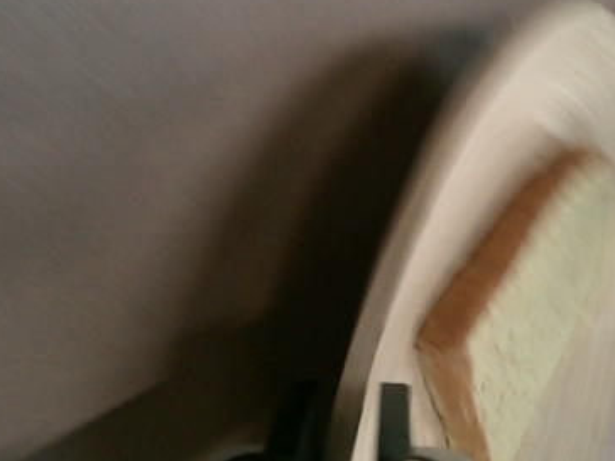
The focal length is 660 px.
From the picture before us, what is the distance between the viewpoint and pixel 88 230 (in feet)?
0.468

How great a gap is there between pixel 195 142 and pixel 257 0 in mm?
41

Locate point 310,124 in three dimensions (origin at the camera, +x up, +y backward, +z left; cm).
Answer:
(3.1, -19.1, -0.1)

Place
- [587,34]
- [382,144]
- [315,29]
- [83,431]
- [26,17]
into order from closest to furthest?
[26,17] → [83,431] → [315,29] → [382,144] → [587,34]

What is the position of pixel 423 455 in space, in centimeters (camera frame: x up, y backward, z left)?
(-4.3, -12.6, -2.3)

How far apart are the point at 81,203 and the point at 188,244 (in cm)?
3.0

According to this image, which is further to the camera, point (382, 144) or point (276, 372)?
point (382, 144)

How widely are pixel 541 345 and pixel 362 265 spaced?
75 millimetres

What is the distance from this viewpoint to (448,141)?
0.187 meters

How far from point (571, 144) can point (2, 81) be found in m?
0.196

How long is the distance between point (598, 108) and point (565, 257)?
0.067 m

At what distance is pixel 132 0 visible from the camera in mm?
142

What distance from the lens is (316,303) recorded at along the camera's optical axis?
0.674 ft

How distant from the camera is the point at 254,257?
18.1 cm

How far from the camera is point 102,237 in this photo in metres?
0.146

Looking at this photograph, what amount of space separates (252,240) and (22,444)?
70 mm

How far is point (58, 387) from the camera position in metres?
0.144

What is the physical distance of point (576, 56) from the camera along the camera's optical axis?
0.238 metres

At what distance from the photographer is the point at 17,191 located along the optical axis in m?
0.130

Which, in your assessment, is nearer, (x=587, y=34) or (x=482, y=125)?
(x=482, y=125)

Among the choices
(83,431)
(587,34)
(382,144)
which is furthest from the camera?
(587,34)

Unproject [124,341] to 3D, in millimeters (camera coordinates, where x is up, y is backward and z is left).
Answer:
(-25, -154, 40)
